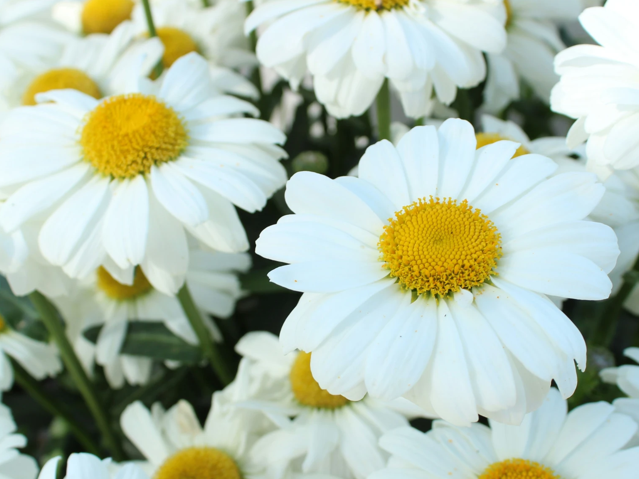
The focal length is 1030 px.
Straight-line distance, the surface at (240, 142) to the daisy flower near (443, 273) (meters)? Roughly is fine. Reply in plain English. As the crow flies, the surface at (240, 142) to the daisy flower near (443, 273) is 0.08 meters.
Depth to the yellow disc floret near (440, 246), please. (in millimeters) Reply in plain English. The depth of the yellow disc floret near (440, 246) is 213 millimeters.
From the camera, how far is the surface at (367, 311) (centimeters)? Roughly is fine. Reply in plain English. The camera sees the surface at (367, 311) at a depth of 21 centimeters.
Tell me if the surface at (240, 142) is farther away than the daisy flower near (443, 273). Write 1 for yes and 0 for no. 1
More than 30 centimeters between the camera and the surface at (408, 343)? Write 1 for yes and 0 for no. 0
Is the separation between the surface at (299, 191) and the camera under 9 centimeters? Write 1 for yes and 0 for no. 0
